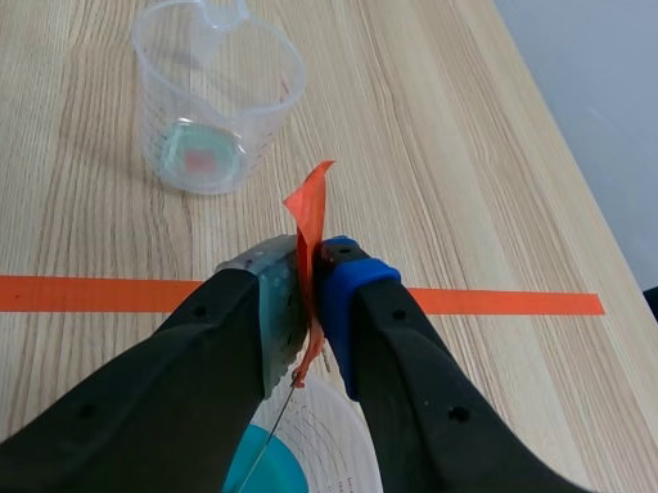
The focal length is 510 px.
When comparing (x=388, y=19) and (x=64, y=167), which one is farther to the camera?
(x=388, y=19)

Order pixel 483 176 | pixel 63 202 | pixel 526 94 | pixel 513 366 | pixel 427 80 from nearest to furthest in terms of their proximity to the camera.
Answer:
pixel 63 202, pixel 513 366, pixel 483 176, pixel 427 80, pixel 526 94

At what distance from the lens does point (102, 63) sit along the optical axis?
359 mm

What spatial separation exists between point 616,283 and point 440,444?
1.496ft

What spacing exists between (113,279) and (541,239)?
343 millimetres

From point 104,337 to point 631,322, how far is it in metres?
0.410

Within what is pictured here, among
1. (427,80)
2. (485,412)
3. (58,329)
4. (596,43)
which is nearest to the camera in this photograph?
(485,412)

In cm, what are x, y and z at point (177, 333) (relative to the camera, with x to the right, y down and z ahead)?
(-2.4, 1.4, 8.2)

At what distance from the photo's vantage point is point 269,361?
0.112m

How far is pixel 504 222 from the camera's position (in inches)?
16.84

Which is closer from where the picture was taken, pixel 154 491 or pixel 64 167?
pixel 154 491

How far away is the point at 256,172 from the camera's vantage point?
0.355 meters

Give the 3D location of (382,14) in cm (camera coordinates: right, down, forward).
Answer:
(5.8, -25.0, 53.6)

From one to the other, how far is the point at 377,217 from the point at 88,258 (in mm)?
194

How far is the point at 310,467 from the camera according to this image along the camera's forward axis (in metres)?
0.264

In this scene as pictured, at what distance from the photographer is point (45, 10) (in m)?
0.367

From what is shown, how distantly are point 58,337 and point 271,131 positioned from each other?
154 millimetres

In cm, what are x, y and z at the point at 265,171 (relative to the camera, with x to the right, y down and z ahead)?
(-4.5, -5.3, 36.2)

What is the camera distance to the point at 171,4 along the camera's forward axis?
28.5cm

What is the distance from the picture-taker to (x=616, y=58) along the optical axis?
0.772 metres

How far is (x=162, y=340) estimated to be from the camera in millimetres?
80

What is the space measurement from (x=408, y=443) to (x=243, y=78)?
11.89 inches
